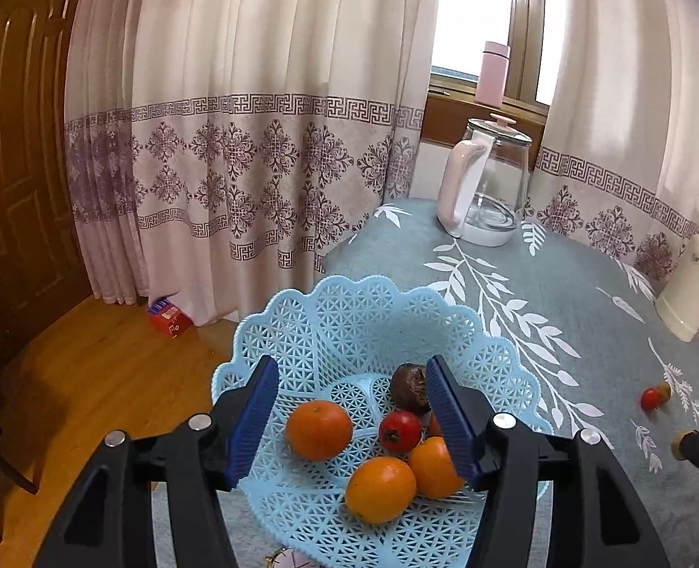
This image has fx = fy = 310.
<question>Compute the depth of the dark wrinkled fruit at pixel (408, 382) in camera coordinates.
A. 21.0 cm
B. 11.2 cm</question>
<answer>A</answer>
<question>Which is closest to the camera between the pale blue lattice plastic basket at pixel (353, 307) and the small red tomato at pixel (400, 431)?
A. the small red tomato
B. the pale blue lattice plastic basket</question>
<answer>A</answer>
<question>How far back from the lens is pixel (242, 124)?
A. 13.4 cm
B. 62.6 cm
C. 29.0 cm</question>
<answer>B</answer>
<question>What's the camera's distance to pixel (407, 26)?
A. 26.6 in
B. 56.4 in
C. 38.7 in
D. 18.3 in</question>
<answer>D</answer>
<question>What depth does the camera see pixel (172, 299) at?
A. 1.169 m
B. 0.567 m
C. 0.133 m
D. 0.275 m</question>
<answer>A</answer>
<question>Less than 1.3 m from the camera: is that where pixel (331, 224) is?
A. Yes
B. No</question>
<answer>A</answer>
